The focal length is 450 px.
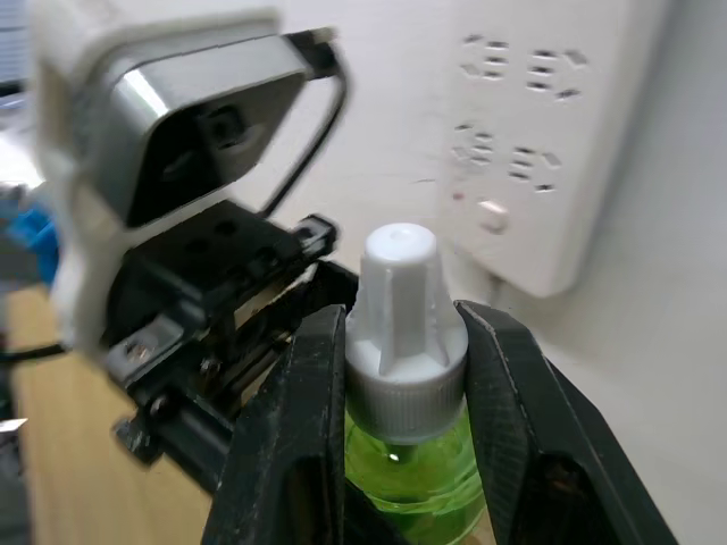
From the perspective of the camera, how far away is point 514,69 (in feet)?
0.58

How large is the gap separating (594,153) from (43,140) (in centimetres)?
17.4

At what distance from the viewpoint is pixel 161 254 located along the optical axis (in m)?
0.12

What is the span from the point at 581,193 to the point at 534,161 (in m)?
0.02

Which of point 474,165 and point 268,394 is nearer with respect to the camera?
point 268,394

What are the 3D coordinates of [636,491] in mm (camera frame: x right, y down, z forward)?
(36, 28, 58)

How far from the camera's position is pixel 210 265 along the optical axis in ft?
0.39

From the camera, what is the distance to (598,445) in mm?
61

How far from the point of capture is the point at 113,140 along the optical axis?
8.1 cm

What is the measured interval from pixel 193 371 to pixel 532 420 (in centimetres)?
8.5

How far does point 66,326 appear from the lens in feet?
0.39

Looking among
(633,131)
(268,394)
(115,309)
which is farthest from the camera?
(633,131)

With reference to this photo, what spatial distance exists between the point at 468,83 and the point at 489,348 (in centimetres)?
15.8

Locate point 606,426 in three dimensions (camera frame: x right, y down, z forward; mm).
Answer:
(35, 22, 64)

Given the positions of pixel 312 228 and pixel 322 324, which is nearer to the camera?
pixel 322 324

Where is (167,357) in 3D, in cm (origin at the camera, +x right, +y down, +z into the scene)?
(-4.9, 2.0, 10.8)

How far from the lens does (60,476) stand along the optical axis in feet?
1.10

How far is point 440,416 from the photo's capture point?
0.09 meters

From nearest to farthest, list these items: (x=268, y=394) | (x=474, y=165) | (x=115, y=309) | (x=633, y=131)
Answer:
(x=268, y=394) → (x=115, y=309) → (x=633, y=131) → (x=474, y=165)

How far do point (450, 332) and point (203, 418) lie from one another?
0.207 ft

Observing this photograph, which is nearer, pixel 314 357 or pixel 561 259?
pixel 314 357

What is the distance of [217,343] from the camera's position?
0.12 metres

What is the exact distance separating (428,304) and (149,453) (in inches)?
3.20
